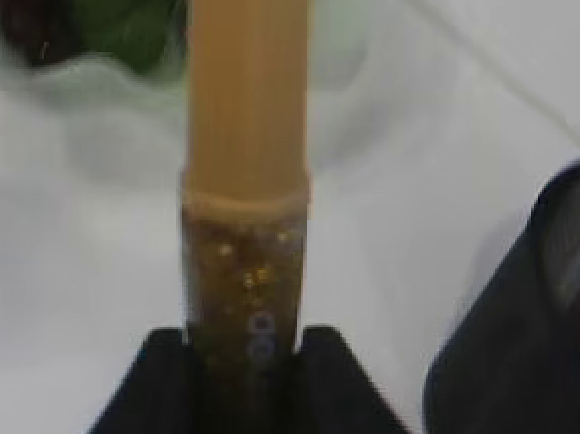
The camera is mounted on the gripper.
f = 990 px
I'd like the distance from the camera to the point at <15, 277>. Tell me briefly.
Around 36.1 cm.
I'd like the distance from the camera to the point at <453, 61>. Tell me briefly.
Around 46.7 cm.
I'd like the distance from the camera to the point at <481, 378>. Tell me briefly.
Around 30.6 cm.
